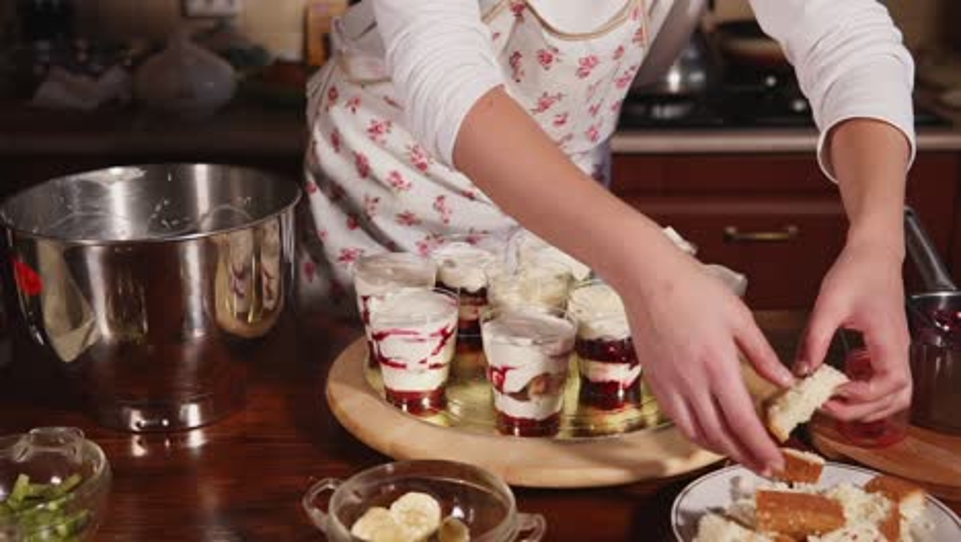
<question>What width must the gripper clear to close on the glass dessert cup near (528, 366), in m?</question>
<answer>0.062 m.</answer>
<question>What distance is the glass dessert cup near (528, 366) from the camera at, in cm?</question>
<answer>142.7 cm.</answer>
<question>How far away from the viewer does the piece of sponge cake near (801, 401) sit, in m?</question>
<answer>1.317 m.</answer>
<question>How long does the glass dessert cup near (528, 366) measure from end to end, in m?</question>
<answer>0.097 m.</answer>
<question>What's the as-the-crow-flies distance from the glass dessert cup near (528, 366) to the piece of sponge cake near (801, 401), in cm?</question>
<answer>21.8 cm.</answer>
